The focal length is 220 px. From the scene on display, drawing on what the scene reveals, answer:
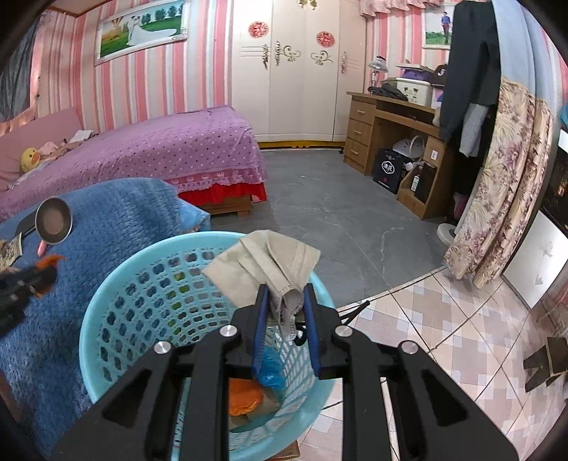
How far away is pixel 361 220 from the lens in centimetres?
122.1

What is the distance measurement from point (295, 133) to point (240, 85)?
83.7 centimetres

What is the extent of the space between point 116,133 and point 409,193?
7.889 ft

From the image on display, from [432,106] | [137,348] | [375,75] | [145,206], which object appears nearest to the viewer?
[137,348]

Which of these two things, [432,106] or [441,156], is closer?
[441,156]

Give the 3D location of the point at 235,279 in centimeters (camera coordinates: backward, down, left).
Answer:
(-14.2, 3.1, 3.3)

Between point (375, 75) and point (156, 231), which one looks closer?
point (156, 231)

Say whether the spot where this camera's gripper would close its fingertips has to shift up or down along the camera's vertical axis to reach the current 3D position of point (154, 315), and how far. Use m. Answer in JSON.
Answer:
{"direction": "down", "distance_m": 0.075}

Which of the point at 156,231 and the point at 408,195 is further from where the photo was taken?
the point at 408,195

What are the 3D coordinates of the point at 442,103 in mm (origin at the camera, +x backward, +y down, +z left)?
(-772, -685, -833)

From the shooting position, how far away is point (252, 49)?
1607mm

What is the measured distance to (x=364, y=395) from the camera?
4.5cm

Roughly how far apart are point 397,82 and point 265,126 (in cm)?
143.8

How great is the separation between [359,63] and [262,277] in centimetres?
287.8

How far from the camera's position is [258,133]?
2197 mm

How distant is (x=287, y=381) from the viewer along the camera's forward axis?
0.27 metres

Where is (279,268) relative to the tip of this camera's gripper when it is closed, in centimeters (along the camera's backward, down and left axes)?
(-1.1, -1.3, 0.5)

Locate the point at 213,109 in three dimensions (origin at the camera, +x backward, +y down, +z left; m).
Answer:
(-1.933, -1.291, 0.747)

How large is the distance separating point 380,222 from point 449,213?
1.998ft

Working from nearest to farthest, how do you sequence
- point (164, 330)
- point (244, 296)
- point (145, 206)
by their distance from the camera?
point (244, 296) < point (164, 330) < point (145, 206)

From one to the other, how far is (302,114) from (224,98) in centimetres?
105.2

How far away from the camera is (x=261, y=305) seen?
102mm

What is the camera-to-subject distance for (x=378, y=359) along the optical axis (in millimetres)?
59

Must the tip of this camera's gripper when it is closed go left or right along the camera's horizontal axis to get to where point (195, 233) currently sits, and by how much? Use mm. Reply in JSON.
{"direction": "left", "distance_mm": 110}

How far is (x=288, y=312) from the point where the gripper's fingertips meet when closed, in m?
0.02

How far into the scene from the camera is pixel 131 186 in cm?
35.6

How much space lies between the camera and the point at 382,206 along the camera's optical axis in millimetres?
1377
